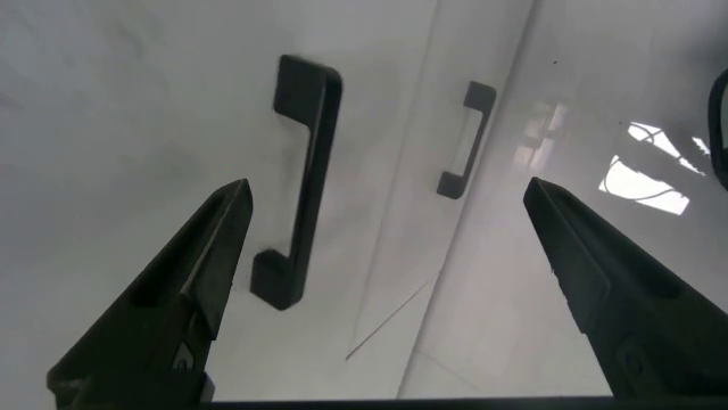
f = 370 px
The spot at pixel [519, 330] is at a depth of 52.9 cm.
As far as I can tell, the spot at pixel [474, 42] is 28.5 cm from the camera.
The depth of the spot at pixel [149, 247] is 12.6 cm.
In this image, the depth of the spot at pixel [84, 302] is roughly 11.6 cm.
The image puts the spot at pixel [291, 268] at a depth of 16.3 cm.
